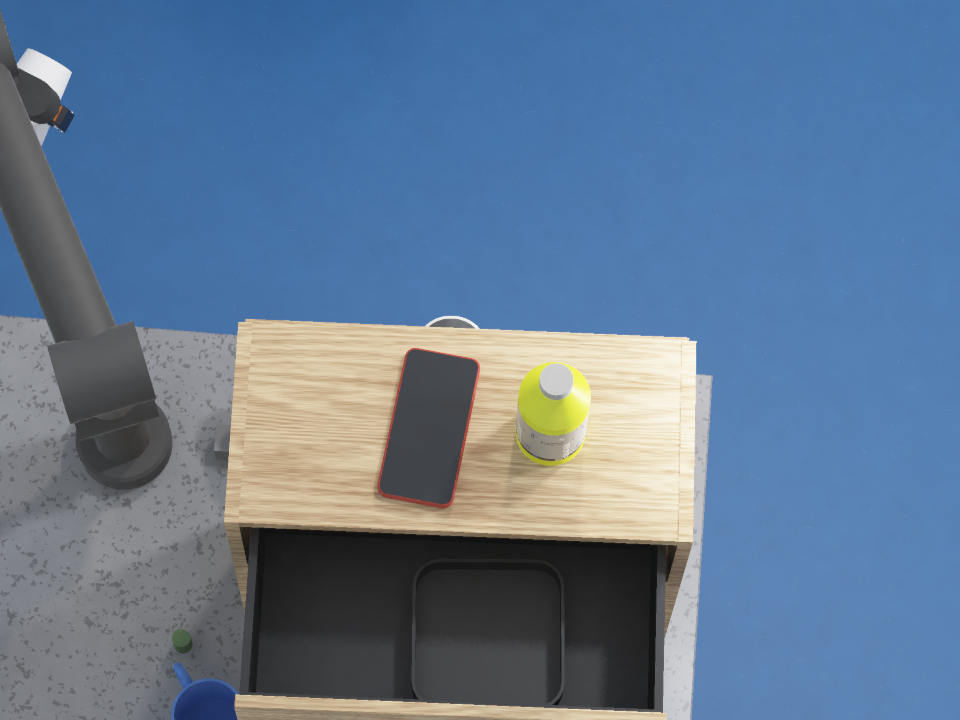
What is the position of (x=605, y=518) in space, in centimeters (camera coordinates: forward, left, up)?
(274.4, -11.6, -14.6)

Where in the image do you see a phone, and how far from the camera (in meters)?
(428,428), 2.762 meters

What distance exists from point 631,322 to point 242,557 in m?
1.625

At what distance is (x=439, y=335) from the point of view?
280.2 centimetres

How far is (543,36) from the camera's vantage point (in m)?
4.543

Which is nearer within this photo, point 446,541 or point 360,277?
point 446,541

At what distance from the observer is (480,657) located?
2.835 metres

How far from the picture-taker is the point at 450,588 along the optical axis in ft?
9.374

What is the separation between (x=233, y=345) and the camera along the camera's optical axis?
3.404m

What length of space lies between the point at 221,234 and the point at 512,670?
1.717 meters

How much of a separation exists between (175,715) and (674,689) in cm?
54.9

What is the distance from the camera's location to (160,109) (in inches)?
176.85

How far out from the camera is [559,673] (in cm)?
283.1

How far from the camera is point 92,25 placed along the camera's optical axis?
4.538m

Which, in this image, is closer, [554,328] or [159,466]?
[159,466]

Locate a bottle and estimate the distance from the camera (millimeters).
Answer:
[552, 413], 2651 millimeters

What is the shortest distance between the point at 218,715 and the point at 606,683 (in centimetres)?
59.2

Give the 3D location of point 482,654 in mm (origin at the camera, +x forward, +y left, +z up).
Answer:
(2836, -2, -281)

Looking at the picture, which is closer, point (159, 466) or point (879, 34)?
point (159, 466)
